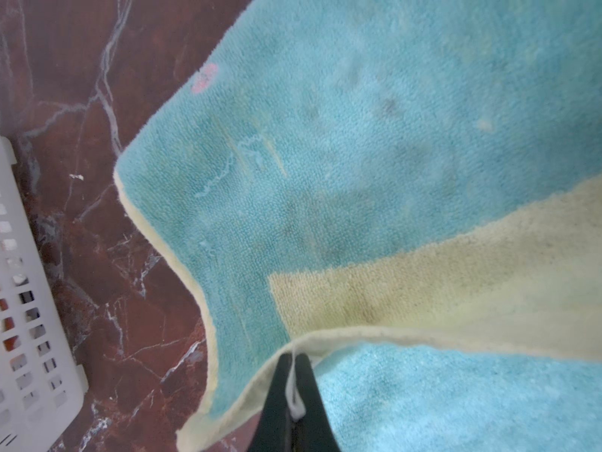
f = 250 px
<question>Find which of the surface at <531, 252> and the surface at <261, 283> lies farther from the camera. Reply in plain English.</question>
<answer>The surface at <261, 283>, I'd say.</answer>
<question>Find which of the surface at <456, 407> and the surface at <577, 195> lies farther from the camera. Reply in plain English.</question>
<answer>The surface at <456, 407>, I'd say.</answer>
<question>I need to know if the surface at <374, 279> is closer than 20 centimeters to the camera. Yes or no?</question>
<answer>yes</answer>
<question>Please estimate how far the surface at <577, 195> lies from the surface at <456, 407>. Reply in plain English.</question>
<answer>~9.1 centimeters</answer>
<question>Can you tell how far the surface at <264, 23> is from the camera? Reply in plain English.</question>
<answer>I'd estimate 10.6 centimeters.</answer>
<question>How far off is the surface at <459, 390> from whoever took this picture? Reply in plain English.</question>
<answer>The camera is 11.1 centimeters from the surface at <459, 390>.</answer>
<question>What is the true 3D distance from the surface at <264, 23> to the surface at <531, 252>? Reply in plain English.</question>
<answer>Roughly 13.4 centimeters in a straight line.</answer>
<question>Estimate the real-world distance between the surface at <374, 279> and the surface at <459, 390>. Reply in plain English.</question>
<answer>They're about 5.7 centimeters apart.</answer>
